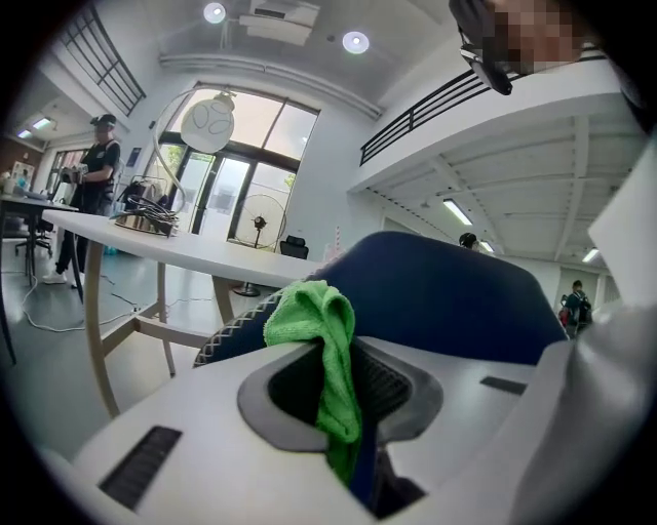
<question>The green cloth at x=336, y=361 and point x=374, y=231: which of them is farther from the lens?
(A) point x=374, y=231
(B) the green cloth at x=336, y=361</question>
<answer>A</answer>
<question>Who's closer to the camera, point x=282, y=146 or point x=275, y=352?
(A) point x=275, y=352
(B) point x=282, y=146</question>
<answer>A</answer>
<question>What's the range from the camera to point x=307, y=243?
(A) 315 cm
(B) 38 cm
(C) 78 cm
(D) 156 cm</question>
<answer>A</answer>
<question>Distance of point x=395, y=180 from camera < 600 cm?
(A) No
(B) Yes</question>
<answer>B</answer>
